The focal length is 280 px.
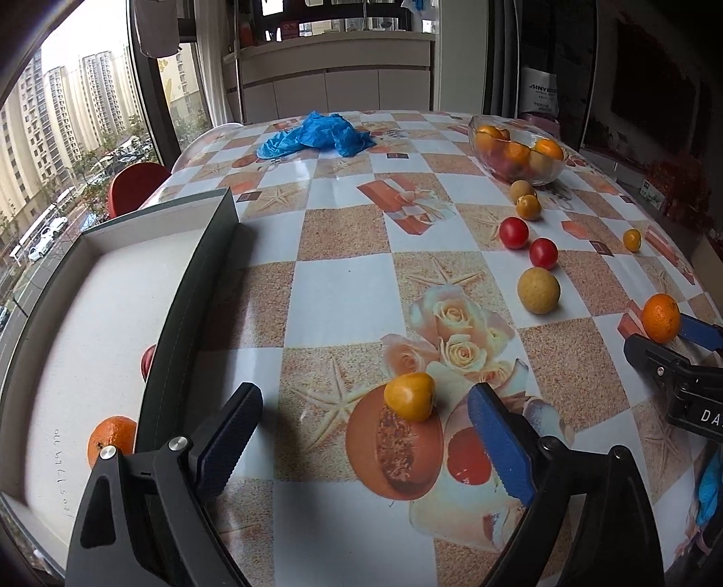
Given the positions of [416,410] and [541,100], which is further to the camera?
[541,100]

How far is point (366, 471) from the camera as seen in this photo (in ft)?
0.326

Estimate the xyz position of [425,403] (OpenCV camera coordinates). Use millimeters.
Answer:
(24, 37, 103)

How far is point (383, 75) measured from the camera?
1108 mm

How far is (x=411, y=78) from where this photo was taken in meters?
1.121

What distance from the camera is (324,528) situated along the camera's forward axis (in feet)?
0.275

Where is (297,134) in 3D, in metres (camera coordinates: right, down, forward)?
(-0.093, -0.242, 0.326)

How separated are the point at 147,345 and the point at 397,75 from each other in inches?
64.74

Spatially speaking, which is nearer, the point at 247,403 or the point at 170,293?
the point at 247,403

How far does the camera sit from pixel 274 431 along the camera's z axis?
0.363ft

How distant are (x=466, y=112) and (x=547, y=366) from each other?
5.248ft

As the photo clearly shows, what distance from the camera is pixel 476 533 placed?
78 mm

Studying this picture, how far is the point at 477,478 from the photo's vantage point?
3.67 inches

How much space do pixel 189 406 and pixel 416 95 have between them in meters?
1.691

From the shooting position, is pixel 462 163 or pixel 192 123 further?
pixel 192 123

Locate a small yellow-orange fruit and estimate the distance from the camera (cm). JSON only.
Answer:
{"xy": [409, 396], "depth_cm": 10.4}

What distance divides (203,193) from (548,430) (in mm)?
290

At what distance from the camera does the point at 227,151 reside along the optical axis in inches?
14.83

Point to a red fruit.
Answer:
[147, 362]

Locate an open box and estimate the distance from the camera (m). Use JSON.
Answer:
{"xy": [190, 290], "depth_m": 0.134}
